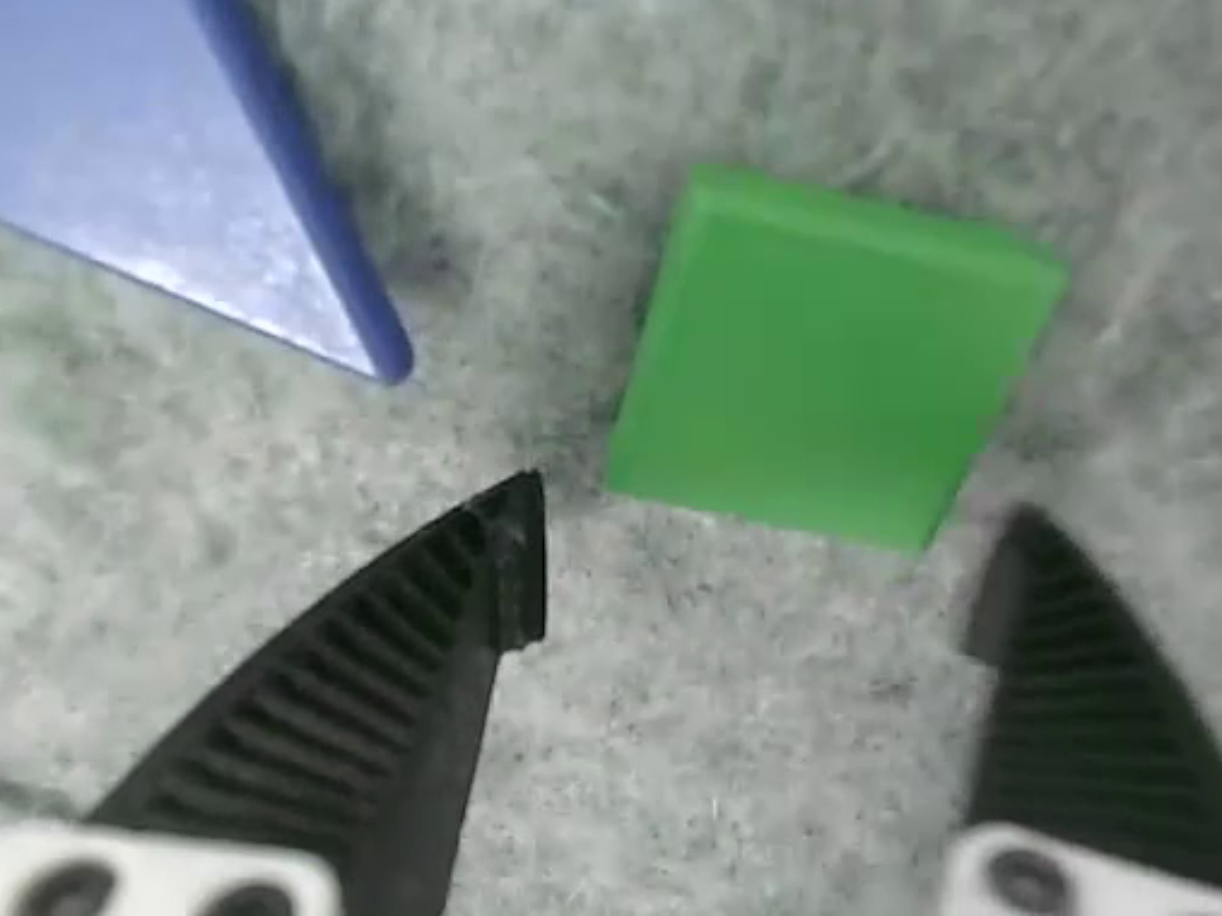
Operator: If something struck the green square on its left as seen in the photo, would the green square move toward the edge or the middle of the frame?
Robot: the edge
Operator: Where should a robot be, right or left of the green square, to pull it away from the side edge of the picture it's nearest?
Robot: left
